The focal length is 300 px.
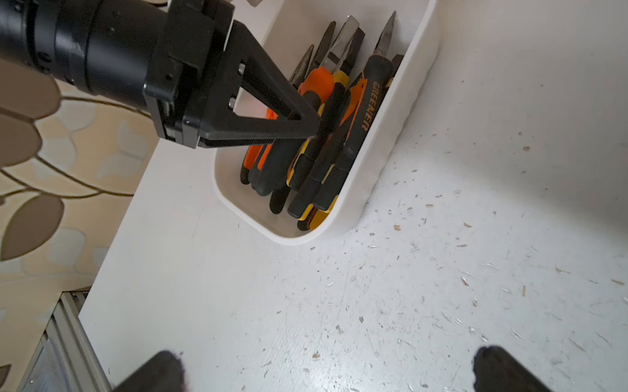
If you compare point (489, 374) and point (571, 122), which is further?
point (571, 122)

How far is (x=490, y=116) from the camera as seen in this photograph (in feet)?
0.780

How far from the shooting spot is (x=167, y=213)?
440mm

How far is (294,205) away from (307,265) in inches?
3.00

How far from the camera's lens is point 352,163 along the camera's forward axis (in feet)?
0.786

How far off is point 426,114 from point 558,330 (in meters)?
0.176

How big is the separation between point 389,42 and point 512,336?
0.244 meters

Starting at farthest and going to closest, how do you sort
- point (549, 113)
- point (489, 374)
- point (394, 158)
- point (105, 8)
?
point (394, 158) → point (549, 113) → point (105, 8) → point (489, 374)

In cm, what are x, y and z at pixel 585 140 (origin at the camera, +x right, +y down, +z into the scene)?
(18.7, -3.5, 20.3)

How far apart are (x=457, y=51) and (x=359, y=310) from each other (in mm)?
228

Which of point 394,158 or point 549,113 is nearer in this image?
point 549,113

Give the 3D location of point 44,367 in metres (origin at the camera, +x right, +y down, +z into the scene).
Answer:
(-0.455, 0.271, 0.524)

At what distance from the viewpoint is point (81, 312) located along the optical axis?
19.99 inches

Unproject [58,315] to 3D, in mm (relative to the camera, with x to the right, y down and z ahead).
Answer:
(-446, 195, 541)

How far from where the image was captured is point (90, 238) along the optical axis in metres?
0.549

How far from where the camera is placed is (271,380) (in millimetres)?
291

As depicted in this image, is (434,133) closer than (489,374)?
No

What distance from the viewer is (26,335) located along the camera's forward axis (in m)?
0.542

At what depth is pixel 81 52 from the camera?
0.162 m

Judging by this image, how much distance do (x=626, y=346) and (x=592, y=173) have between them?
100 mm

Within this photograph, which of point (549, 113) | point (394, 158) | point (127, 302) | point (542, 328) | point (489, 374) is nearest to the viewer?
point (489, 374)

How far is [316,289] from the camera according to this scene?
0.938ft

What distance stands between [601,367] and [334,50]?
1.000 feet
